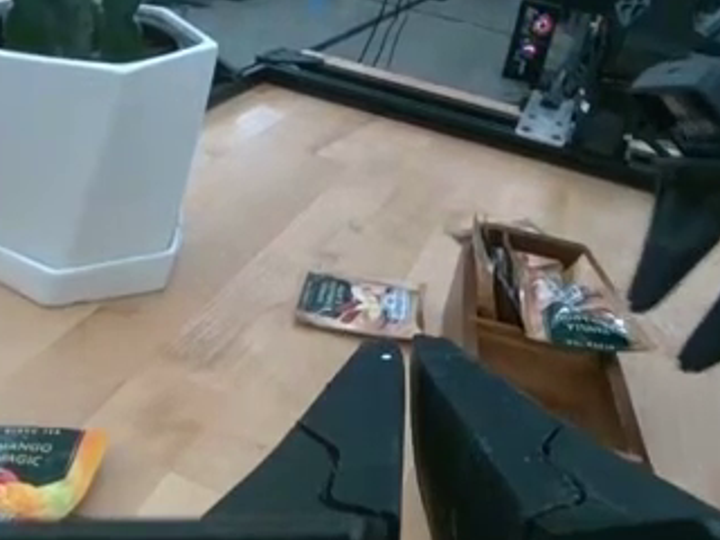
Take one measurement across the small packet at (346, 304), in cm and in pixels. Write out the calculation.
True size ≈ 7.5 cm
Edge pixels: (300, 298), (421, 314)
Size in the image = √((421 − 300)² + (314 − 298)²) = 122 px
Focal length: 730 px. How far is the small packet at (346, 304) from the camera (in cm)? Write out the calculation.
Distance = focal length × true size ÷ size in the image = 730 × 7.5 ÷ 122 = 44.9 cm
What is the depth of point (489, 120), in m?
0.80
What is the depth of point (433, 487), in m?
0.09
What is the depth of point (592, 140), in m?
0.72
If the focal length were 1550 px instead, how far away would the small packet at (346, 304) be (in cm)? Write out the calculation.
Distance = focal length × true size ÷ size in the image = 1550 × 7.5 ÷ 122 = 95.3 cm
